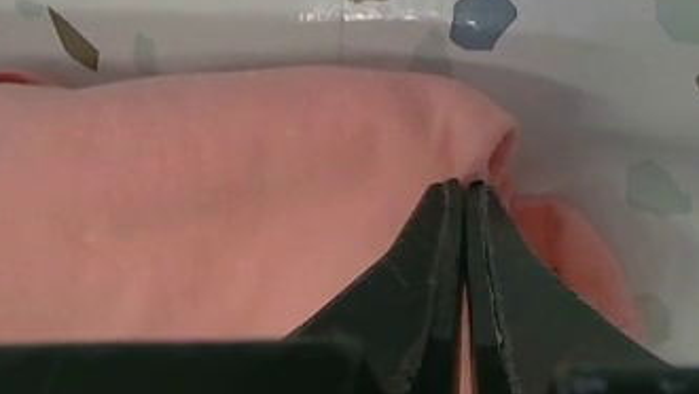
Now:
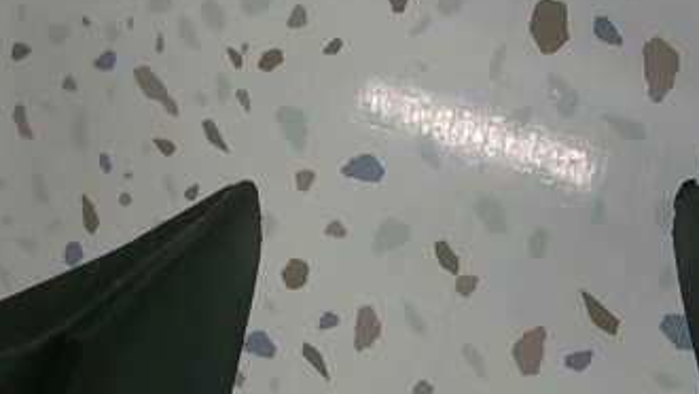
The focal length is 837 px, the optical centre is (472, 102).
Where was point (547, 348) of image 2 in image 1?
out of view
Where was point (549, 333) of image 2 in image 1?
out of view
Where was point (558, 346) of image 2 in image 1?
out of view
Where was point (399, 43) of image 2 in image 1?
hidden
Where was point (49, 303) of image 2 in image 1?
on the gripper
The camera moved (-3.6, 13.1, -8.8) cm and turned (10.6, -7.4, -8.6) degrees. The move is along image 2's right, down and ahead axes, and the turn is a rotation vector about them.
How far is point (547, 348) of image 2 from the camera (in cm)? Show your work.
Match in image 1: out of view, so can't triangulate
Depth by eye ~ 30.4 cm
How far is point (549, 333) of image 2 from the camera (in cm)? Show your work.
Match in image 1: out of view, so can't triangulate
Depth by eye ~ 30.3 cm
